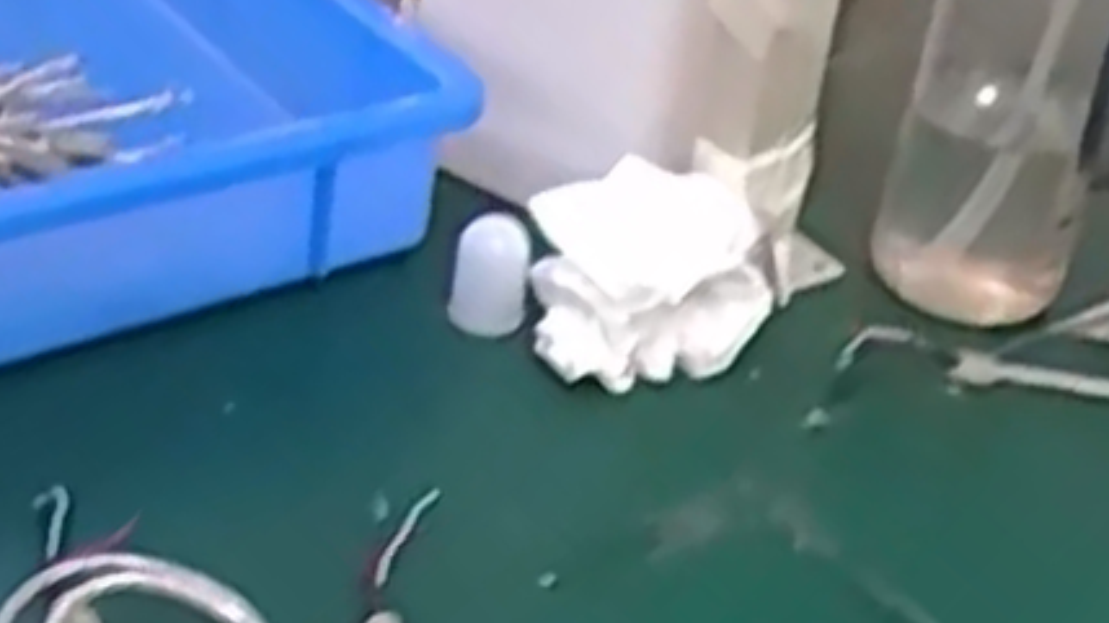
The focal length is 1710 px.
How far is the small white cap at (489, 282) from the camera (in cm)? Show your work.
Endpoints: (495, 211), (484, 338)
Real size ≈ 5.0 cm
Size in pixels = √((495 − 484)² + (338 − 211)²) = 127 px
Depth = focal length × real size ÷ size in pixels = 1710 × 5.0 ÷ 127 = 67.3 cm
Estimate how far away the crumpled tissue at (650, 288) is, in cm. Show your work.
Endpoints: (531, 279), (769, 281)
Real size ≈ 9.1 cm
Size in pixels = √((769 − 531)² + (281 − 279)²) = 238 px
Depth = focal length × real size ÷ size in pixels = 1710 × 9.1 ÷ 238 = 65.4 cm
